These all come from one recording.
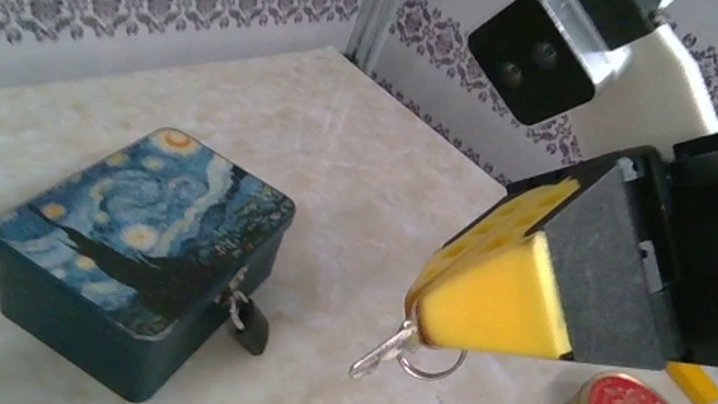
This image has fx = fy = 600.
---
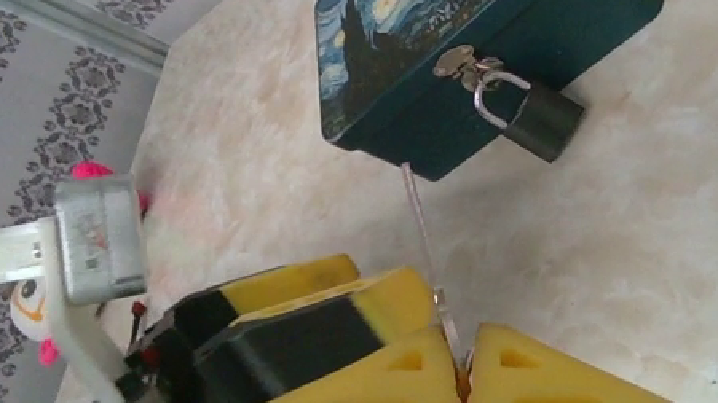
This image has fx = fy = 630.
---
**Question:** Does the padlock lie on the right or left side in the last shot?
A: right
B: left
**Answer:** A

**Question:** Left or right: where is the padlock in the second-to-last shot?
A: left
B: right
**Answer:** A

